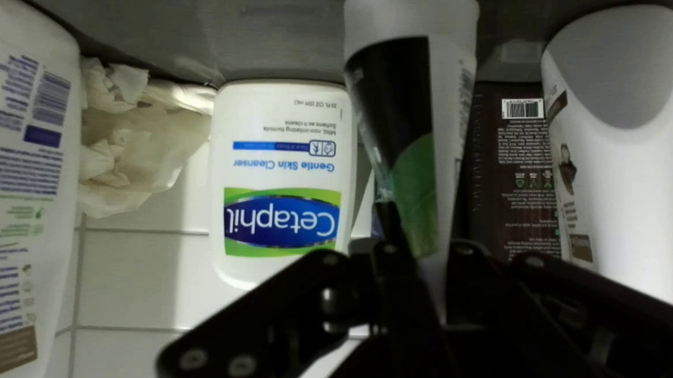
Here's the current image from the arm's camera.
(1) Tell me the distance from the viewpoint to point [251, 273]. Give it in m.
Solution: about 0.276 m
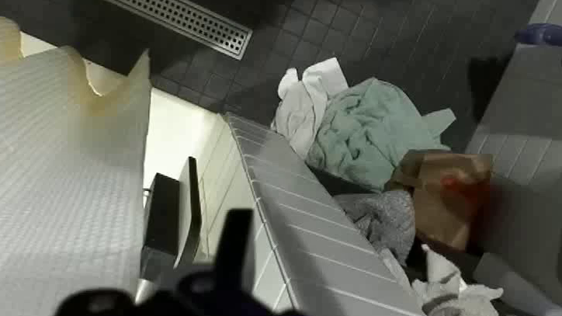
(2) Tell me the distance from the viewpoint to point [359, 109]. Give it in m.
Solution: about 1.316 m
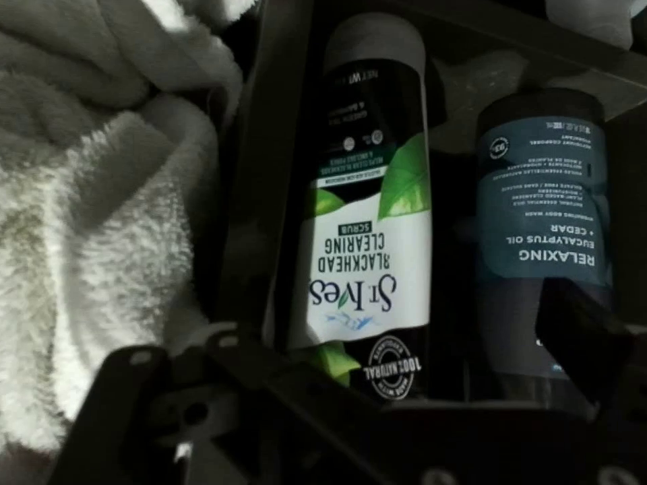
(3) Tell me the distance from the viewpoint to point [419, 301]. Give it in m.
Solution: about 0.181 m
